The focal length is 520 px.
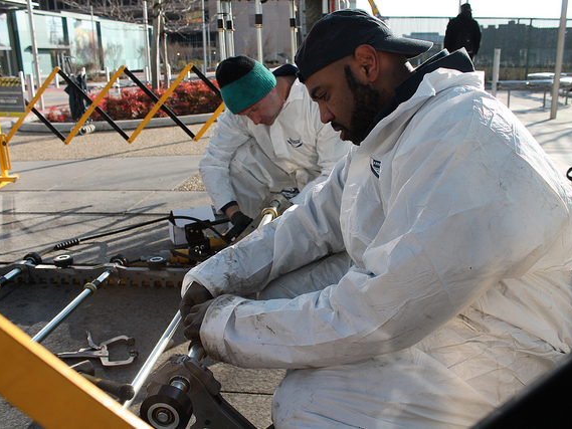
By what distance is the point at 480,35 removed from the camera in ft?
27.7

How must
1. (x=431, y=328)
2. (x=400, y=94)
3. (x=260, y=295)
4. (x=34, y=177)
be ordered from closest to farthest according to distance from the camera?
(x=431, y=328), (x=400, y=94), (x=260, y=295), (x=34, y=177)

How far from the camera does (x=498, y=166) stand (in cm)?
132

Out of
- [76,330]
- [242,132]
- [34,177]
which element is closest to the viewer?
[76,330]

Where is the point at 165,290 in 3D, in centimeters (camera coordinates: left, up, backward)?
(81, -51, -350)

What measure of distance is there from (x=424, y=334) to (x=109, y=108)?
41.9ft

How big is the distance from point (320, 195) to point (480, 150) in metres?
1.04

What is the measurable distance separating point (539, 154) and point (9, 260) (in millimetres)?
4007

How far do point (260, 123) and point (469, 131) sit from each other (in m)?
2.66

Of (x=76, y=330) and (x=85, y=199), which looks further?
(x=85, y=199)

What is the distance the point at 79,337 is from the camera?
3.00 metres

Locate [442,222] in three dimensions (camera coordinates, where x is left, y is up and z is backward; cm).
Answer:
(-39, -2, -130)

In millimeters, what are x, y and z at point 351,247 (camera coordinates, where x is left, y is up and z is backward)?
(-232, -118, -1845)

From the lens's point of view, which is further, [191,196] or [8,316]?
[191,196]

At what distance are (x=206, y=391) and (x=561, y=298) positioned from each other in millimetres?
1119

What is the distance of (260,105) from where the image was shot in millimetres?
3627

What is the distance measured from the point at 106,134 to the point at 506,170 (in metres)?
11.4

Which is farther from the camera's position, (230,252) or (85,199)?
(85,199)

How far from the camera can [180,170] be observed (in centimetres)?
735

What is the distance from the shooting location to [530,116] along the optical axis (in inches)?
453

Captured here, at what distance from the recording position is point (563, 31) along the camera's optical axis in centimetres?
1062

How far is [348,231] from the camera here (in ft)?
6.09

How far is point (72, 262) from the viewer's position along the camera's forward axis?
3.57 meters
